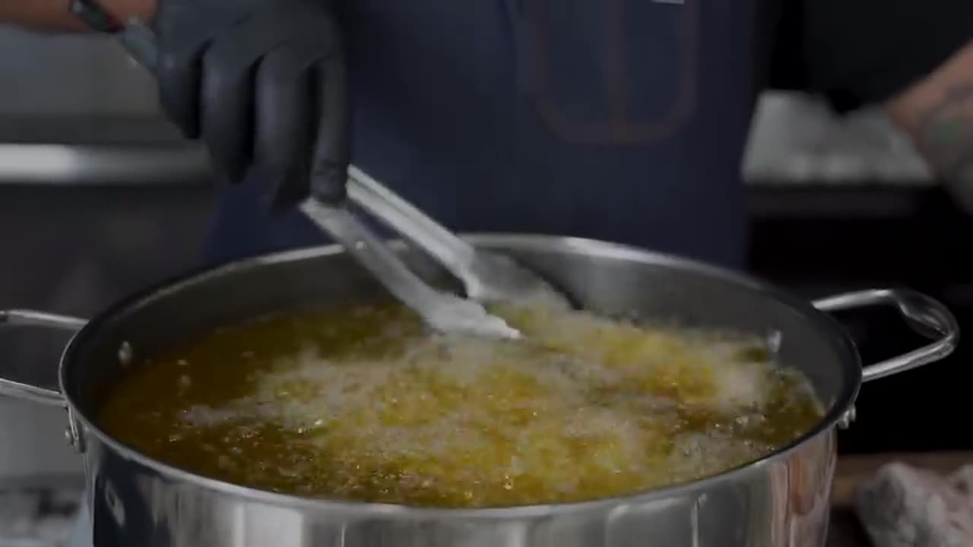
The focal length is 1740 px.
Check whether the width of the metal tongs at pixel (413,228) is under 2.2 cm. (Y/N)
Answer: N
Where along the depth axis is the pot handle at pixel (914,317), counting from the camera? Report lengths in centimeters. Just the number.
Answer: 81.6
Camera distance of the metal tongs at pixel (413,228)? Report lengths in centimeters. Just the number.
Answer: 87.7
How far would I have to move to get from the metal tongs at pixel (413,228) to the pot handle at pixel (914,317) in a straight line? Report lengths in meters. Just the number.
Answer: 0.249
